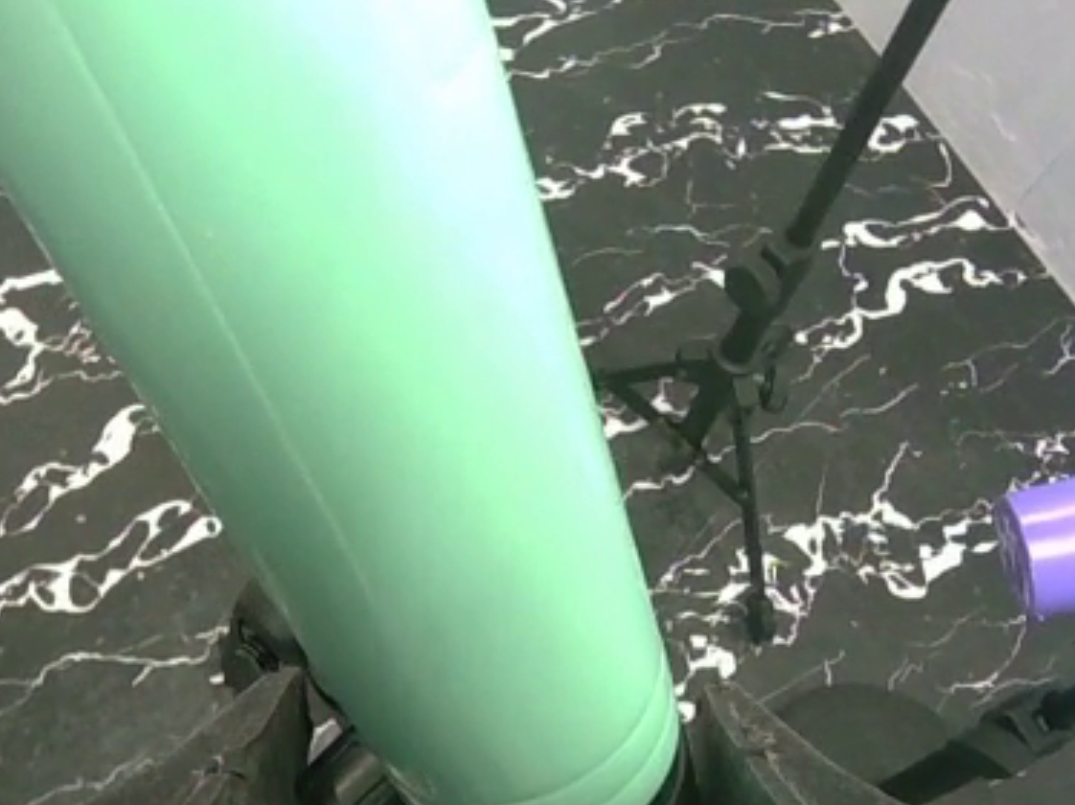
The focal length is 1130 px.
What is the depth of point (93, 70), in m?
0.076
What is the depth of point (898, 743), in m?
0.497
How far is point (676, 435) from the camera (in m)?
0.566
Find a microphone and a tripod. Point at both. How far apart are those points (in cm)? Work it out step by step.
Microphone: pixel (219, 70), depth ~ 7.7 cm
Tripod: pixel (731, 372), depth ~ 48.3 cm
Difference across the image ~ 12.2 cm
Depth difference = 48.3 - 7.7 = 40.6 cm
Distance = sqrt(difference across the image**2 + depth difference**2) = sqrt(12.2**2 + 40.6**2) = 42.4 cm
